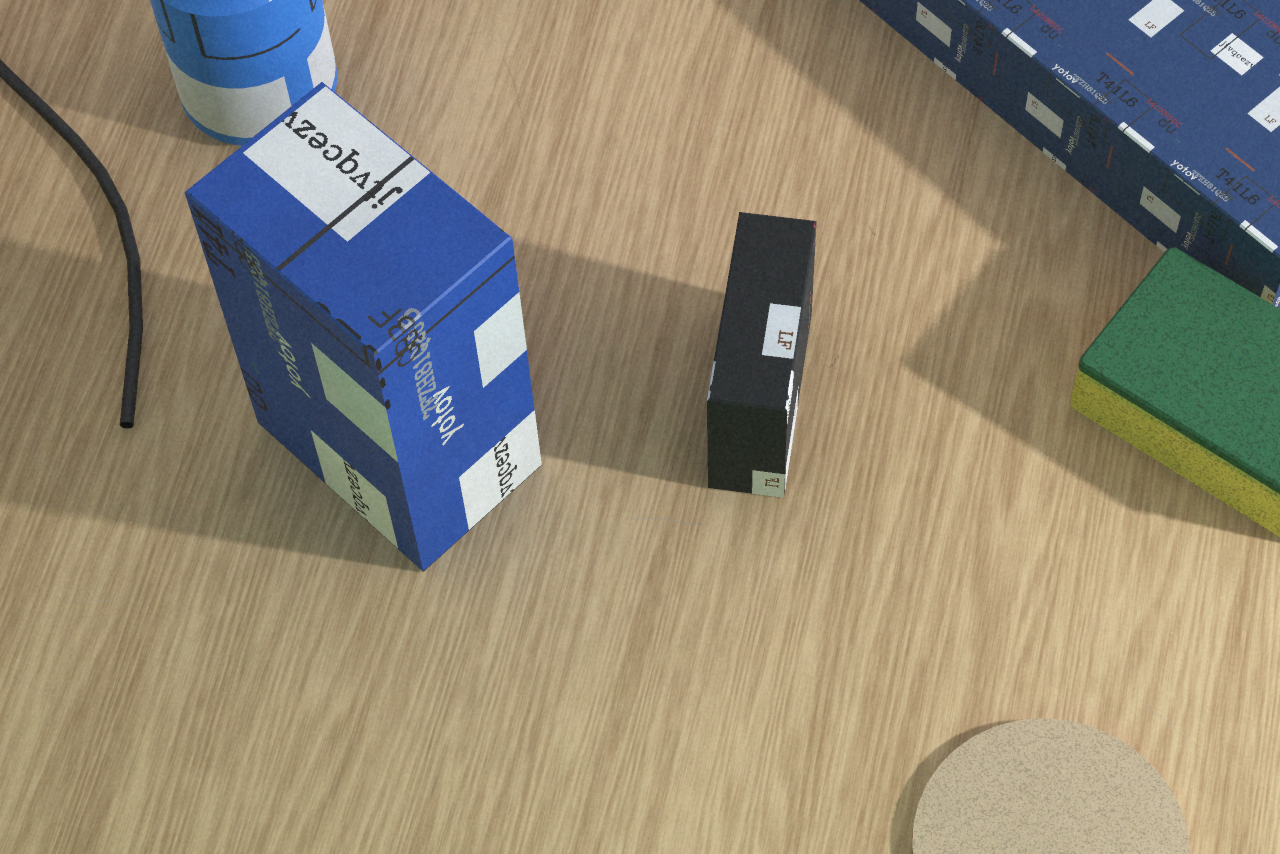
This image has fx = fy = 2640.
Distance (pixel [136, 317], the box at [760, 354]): 25.7 cm
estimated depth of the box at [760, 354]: 94.6 cm
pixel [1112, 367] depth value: 97.7 cm
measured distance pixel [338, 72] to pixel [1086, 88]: 30.8 cm
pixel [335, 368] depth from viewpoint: 88.6 cm
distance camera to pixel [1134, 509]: 98.7 cm
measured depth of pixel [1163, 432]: 97.6 cm
